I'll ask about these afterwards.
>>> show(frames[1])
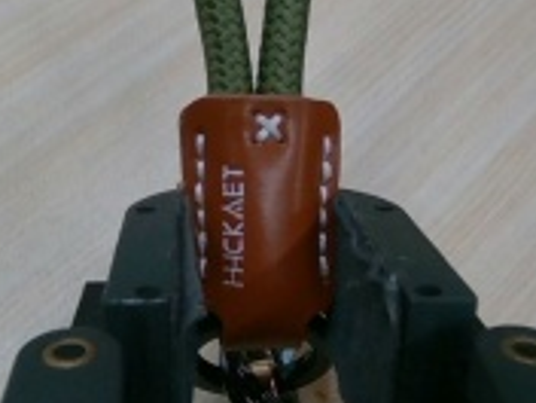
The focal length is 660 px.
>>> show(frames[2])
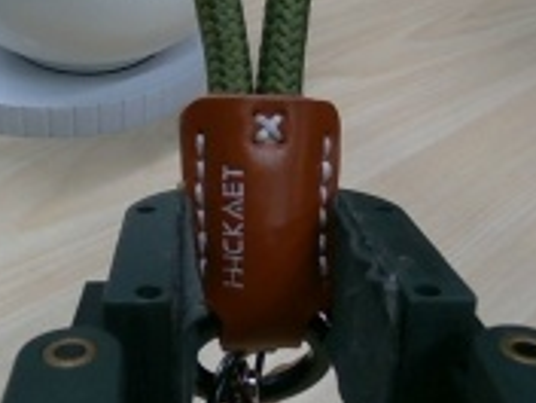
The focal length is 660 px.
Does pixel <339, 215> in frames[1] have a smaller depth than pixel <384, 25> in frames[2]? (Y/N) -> Y
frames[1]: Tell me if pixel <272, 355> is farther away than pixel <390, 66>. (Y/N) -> N
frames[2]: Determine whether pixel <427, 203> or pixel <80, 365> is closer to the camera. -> Pixel <80, 365>
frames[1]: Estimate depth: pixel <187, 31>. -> 0.180 m
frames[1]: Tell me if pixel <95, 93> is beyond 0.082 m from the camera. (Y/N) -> Y
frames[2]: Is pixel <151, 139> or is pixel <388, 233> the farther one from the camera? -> Pixel <151, 139>
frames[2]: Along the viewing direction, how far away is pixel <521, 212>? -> 0.283 m
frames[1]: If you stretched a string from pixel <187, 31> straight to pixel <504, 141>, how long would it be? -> 0.089 m
